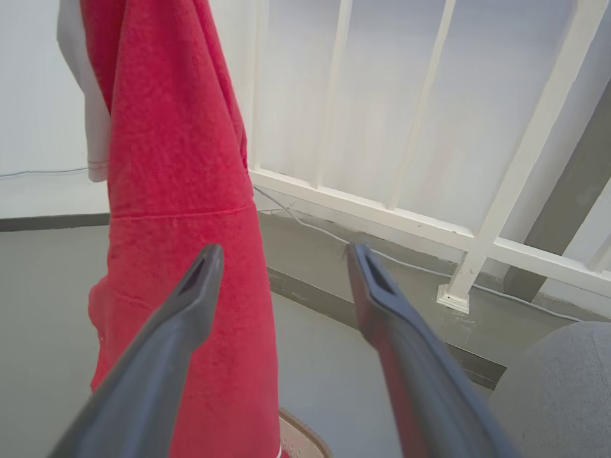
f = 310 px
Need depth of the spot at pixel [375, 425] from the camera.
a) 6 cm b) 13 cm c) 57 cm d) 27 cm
c)
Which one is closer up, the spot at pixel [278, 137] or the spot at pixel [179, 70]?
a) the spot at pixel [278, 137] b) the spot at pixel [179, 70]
b)
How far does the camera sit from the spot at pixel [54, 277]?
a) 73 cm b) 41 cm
a)
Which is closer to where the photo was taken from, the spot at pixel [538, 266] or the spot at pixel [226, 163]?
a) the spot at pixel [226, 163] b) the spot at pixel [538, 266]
a)
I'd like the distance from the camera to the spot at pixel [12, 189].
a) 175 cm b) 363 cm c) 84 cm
c)
